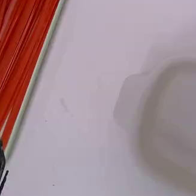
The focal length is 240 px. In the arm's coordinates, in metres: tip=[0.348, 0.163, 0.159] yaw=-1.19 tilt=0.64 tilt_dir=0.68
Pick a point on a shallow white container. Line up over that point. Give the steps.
Shallow white container: at (130, 90)
Where the gripper would land: (151, 117)
Gap right in the picture: about -0.019 m
Gap up in the picture: about 0.029 m
Picture right, in the arm's axes = (cos(yaw), sin(yaw)) = (cos(-1.19), sin(-1.19)) = (0.372, -0.928)
Picture up, in the arm's axes = (-sin(yaw), cos(yaw)) = (0.928, 0.372)
Move = gap right * picture right + gap up * picture up = -0.019 * (0.372, -0.928) + 0.029 * (0.928, 0.372) = (0.020, 0.028) m
Target = tip + move = (0.348, 0.163) + (0.020, 0.028) = (0.368, 0.191) m
Length of the move = sqrt(0.020^2 + 0.028^2) = 0.034 m
Lined up before moving (within 0.02 m)? 0.034 >= 0.02, so no
